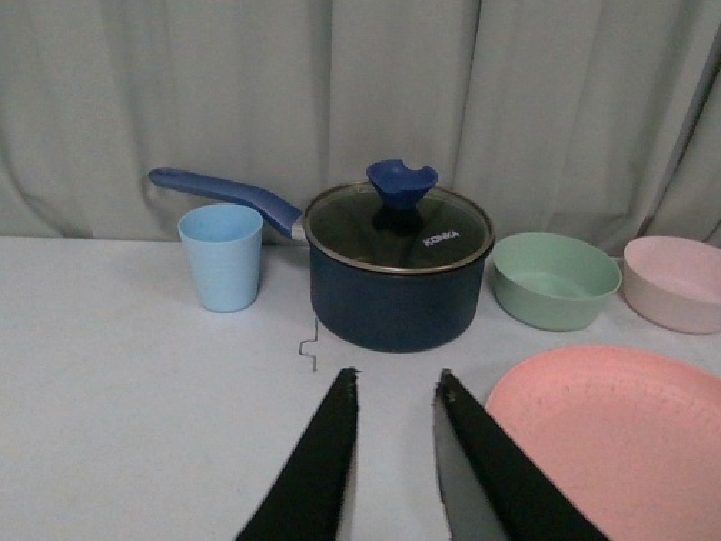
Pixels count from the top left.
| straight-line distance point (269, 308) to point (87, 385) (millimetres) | 173 |
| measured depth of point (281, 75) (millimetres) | 512 |
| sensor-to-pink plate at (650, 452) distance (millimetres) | 414 |
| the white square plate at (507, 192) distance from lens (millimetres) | Not in frame. |
